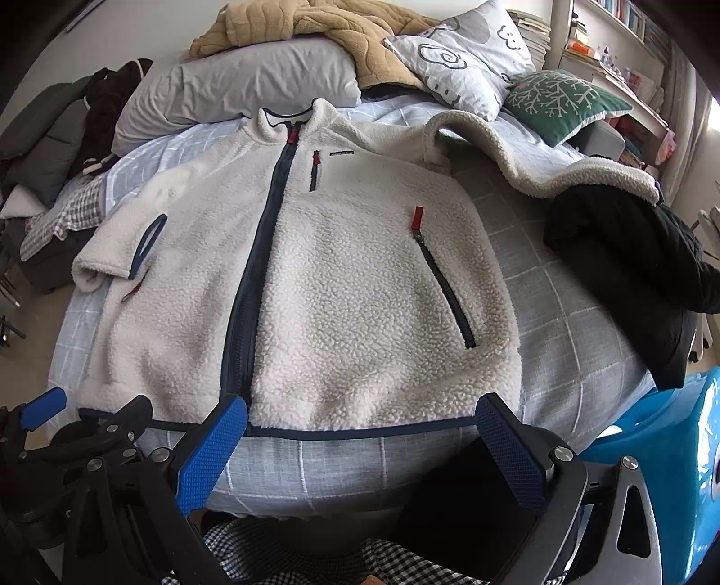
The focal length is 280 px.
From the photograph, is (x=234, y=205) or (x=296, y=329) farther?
(x=234, y=205)

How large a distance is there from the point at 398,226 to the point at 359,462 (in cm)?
28.3

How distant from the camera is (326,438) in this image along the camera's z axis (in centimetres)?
20.4

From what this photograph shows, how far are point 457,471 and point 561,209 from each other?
305 mm

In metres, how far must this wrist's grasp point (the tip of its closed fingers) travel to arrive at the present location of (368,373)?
0.119

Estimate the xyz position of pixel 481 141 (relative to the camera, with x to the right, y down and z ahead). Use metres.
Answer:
(0.179, -0.260, 0.328)

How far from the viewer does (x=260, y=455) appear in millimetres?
213

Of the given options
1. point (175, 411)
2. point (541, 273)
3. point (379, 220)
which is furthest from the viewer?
point (379, 220)

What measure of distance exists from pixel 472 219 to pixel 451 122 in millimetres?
147

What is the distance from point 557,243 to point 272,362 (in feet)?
1.095

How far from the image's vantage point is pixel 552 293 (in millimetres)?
260

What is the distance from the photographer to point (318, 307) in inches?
11.30

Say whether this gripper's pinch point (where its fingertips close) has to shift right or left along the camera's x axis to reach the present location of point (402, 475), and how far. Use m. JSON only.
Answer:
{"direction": "right", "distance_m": 0.036}

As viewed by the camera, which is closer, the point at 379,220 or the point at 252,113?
the point at 379,220

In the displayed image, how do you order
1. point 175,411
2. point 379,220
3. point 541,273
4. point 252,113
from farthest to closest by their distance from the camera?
1. point 252,113
2. point 379,220
3. point 541,273
4. point 175,411

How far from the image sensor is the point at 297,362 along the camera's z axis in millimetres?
249

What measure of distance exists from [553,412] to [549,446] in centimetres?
20.0

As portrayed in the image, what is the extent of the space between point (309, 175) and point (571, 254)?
0.406 meters

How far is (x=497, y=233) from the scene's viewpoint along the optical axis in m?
0.319

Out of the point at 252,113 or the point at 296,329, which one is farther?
the point at 252,113

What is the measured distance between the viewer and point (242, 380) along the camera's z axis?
230mm

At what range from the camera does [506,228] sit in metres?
0.318

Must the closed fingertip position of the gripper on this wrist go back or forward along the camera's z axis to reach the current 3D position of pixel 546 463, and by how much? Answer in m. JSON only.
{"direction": "back", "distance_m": 0.070}

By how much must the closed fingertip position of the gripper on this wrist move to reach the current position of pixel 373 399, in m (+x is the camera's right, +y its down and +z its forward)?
(0.009, 0.035, 0.102)

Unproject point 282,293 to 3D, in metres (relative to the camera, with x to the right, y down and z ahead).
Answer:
(-0.080, -0.023, 0.275)

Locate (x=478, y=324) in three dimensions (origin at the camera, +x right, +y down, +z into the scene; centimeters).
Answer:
(11.6, 0.8, 26.1)

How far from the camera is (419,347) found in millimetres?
264
